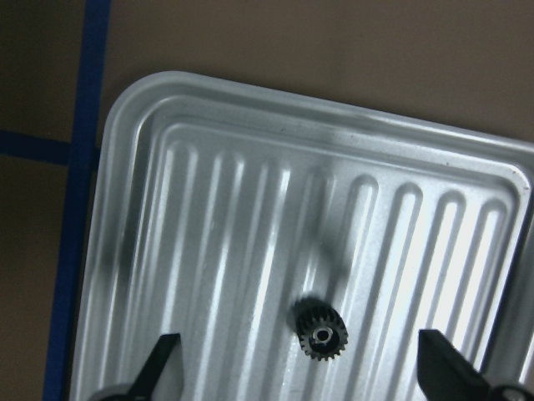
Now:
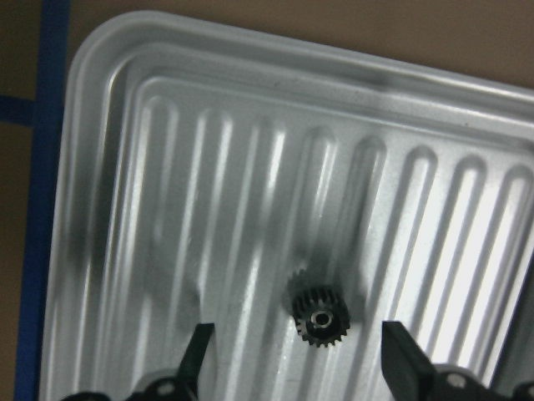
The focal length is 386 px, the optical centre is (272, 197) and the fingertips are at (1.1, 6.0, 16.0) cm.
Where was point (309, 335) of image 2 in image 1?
[311, 350]
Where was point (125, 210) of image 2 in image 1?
[149, 239]
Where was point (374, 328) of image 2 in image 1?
[368, 343]
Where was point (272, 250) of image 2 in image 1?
[278, 273]
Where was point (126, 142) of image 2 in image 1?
[151, 179]
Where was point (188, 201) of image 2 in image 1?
[204, 231]
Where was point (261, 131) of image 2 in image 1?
[269, 170]
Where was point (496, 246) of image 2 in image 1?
[476, 270]
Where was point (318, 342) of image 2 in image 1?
[319, 357]
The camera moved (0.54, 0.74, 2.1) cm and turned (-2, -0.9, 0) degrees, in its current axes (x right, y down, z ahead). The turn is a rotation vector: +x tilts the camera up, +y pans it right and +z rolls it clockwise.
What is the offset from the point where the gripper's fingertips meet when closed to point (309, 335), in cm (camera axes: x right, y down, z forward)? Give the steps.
Same point in image 1: (311, 350)
Lens distortion: small
With the camera's turn undone = (311, 350) rotated by (2, 0.9, 0) degrees = (317, 335)
Disparity in x = 317 - 309 = 8 px, too small to triangulate
Depth ~ 14.9 cm
Right of the camera = (x - centre x) * depth / focal length = (309 - 272) * 14.9 / 386 = 1.4 cm
Down from the camera = (y - centre y) * depth / focal length = (335 - 197) * 14.9 / 386 = 5.3 cm
Offset = (right, down, depth) - fingertips = (1.4, 5.3, 14.9) - (1.1, 6.0, 16.0) = (0.3, -0.7, -1.1) cm
Is that point where the fingertips would close? yes
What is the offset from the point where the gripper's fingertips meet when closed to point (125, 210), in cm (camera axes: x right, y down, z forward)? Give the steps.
Same point in image 1: (149, 239)
Lens distortion: small
With the camera's turn undone = (149, 239) rotated by (2, 0.9, 0) degrees = (156, 225)
Disparity in x = 156 - 125 = 31 px
Pixels from centre = 156 - 272 = -116 px
Depth = (focal length * move right - pixels from centre * move ahead) / disparity = (386 * 0.54 - (-116) * 2.1) / 31 = (208.44 - (-243.6)) / 31 = 452.04 / 31 = 14.6 cm
Right of the camera = (x - centre x) * depth / focal length = (125 - 272) * 14.6 / 386 = -5.6 cm
Down from the camera = (y - centre y) * depth / focal length = (210 - 197) * 14.6 / 386 = 0.5 cm
Offset = (right, down, depth) - fingertips = (-5.6, 0.5, 14.6) - (1.1, 6.0, 16.0) = (-6.7, -5.5, -1.4) cm
Is that point where the fingertips would close? no
